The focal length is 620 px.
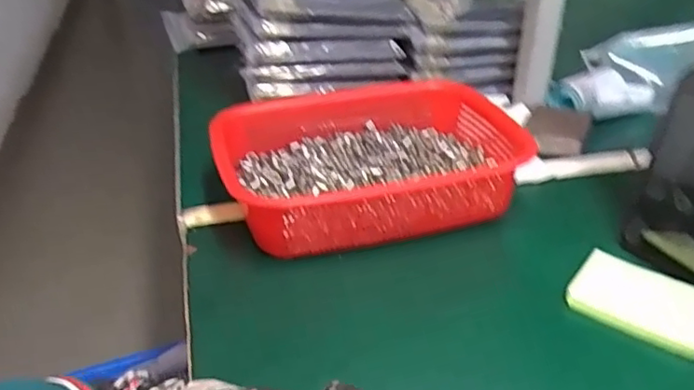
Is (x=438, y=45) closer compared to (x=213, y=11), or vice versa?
(x=438, y=45)

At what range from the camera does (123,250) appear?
2434 mm

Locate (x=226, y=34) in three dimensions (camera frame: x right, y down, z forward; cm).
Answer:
(-22.0, -29.2, 112.3)

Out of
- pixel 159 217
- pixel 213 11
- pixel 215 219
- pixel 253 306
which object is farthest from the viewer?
pixel 159 217

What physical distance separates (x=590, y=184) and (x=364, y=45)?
0.31 m

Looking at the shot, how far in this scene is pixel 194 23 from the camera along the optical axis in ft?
3.81

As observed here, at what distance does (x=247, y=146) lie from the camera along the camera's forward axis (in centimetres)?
64.2

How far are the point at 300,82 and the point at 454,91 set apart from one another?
0.630 feet

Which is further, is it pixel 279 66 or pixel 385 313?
pixel 279 66

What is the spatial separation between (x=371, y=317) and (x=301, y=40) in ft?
1.17

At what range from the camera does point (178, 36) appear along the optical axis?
116.5 centimetres

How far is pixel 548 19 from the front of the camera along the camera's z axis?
74.5 centimetres

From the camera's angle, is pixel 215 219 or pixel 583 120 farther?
pixel 583 120

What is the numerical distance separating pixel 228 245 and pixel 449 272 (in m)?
0.21

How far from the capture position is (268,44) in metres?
0.72

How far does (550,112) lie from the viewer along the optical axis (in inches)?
30.06

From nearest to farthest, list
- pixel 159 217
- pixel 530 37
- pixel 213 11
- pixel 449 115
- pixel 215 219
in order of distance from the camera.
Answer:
pixel 215 219 < pixel 449 115 < pixel 530 37 < pixel 213 11 < pixel 159 217

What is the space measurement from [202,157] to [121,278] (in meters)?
1.43

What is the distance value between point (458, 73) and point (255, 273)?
1.308 ft

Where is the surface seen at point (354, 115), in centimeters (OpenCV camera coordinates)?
(0.9, -8.8, 68.3)

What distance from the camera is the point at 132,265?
242.3 centimetres

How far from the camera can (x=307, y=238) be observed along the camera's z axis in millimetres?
536

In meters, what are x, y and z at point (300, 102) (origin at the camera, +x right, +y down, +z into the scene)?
(-0.051, -0.103, 0.683)
